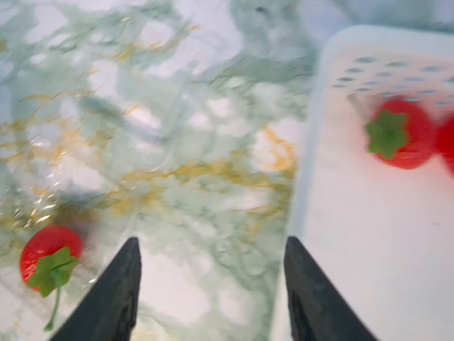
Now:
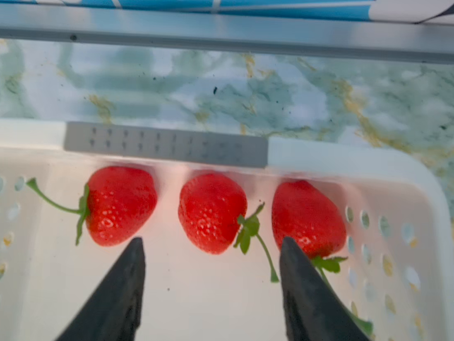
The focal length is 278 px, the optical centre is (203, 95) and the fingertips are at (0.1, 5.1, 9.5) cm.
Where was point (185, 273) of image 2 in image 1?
[449, 209]
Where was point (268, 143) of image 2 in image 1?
out of view
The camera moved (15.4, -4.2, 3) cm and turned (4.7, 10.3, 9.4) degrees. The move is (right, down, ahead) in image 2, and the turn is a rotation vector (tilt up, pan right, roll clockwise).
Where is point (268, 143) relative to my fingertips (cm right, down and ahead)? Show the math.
Match in image 1: out of view, so can't triangulate
Depth ≈ 10.6 cm
Right of the camera = (x − centre x) × depth / focal length = (268 − 203) × 10.6 / 278 = 2.5 cm
Down from the camera = (y − centre y) × depth / focal length = (143 − 95) × 10.6 / 278 = 1.8 cm
Offset = (right, down, depth) − fingertips = (2.5, 1.8, 10.6) − (0.1, 5.1, 9.5) = (2.4, -3.3, 1.1) cm
Between the fingers? no
